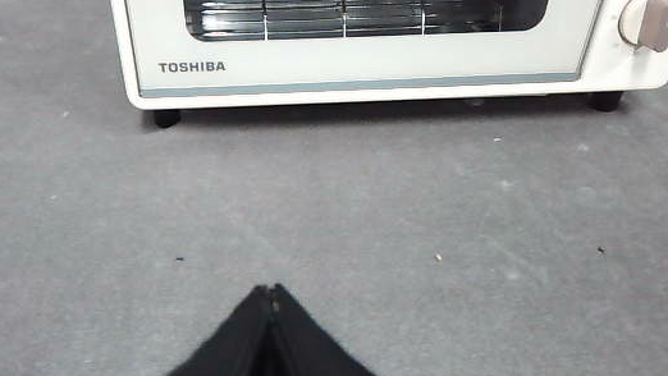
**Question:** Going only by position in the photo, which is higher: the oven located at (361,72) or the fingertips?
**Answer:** The oven located at (361,72) is higher in the photo.

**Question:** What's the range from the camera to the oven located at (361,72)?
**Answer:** 37.7 cm from the camera.

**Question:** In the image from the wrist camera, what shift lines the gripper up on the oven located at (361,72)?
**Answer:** Adjust 5.9 cm to the right and 0.8 cm up.

